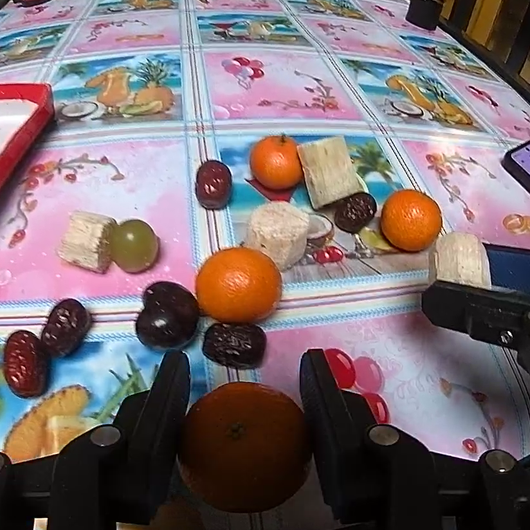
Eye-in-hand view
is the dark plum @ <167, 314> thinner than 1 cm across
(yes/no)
no
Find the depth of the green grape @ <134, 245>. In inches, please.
7.1 in
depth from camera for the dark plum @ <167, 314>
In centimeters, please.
15.6 cm
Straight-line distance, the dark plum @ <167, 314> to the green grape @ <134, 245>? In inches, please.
1.7 in
